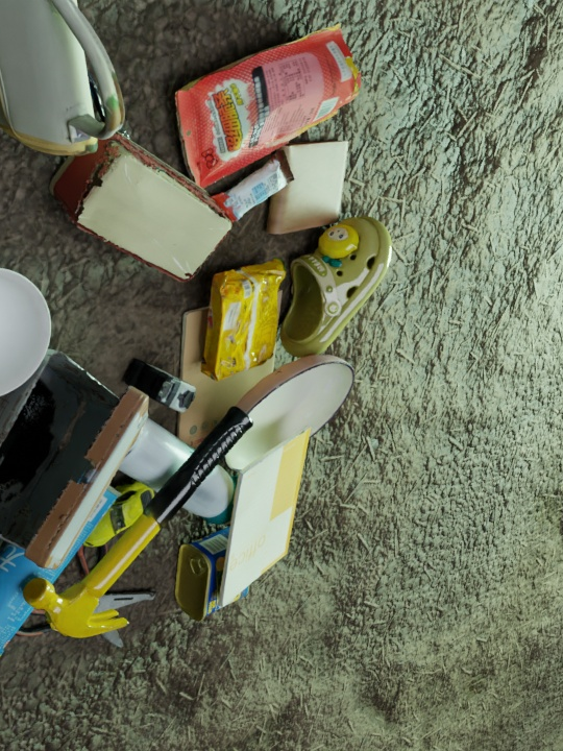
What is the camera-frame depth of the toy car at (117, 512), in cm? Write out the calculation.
Edges: (136, 481), (98, 547)
Actual size parallel to the image plane ~ 8.5 cm
Size in the image = sqrt((136 - 98)**2 + (547 - 481)**2) = 76 px
Focal length ~ 960 px
Depth = focal length * actual size / size in the image = 960 * 8.5 / 76 = 107.4 cm
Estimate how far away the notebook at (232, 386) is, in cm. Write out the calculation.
Edges: (195, 308), (195, 447)
Actual size parallel to the image plane ~ 16.5 cm
Size in the image = 447 - 308 = 139 px
Depth = focal length * actual size / size in the image = 960 * 16.5 / 139 = 114.0 cm
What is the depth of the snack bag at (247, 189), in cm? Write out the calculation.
Edges: (222, 209), (287, 166)
Actual size parallel to the image plane ~ 8.4 cm
Size in the image = sqrt((287 - 222)**2 + (209 - 166)**2) = 78 px
Depth = focal length * actual size / size in the image = 960 * 8.4 / 78 = 103.4 cm
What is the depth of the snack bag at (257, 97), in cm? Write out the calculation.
Edges: (180, 143), (352, 57)
Actual size parallel to the image plane ~ 19.6 cm
Size in the image = sqrt((352 - 180)**2 + (143 - 57)**2) = 192 px
Depth = focal length * actual size / size in the image = 960 * 19.6 / 192 = 98.0 cm
